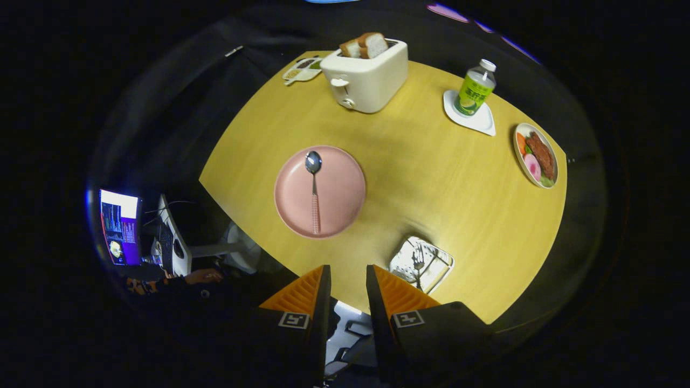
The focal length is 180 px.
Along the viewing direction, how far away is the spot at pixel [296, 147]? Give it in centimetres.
41.1cm
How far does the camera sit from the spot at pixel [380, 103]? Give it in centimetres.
33.0cm
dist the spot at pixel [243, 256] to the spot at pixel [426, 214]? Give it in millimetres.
1461mm
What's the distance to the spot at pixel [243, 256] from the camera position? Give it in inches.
48.0in
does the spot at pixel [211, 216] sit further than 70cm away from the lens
yes
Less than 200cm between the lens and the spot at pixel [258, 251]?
yes
